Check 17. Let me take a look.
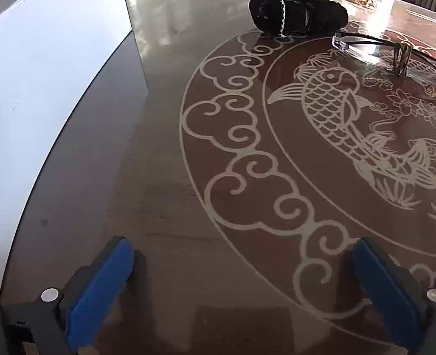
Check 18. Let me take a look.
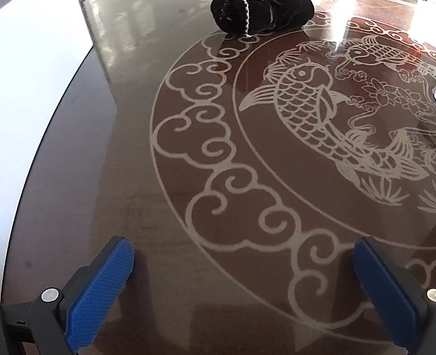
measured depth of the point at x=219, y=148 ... 14.3cm
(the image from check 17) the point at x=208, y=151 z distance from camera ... 14.4cm
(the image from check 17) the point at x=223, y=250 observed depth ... 11.3cm
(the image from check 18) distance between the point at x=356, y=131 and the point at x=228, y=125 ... 7.9cm
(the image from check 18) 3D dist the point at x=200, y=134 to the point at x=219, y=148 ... 1.6cm
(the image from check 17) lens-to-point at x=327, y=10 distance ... 18.7cm
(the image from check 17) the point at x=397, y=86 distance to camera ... 16.6cm
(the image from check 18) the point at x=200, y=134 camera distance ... 15.0cm
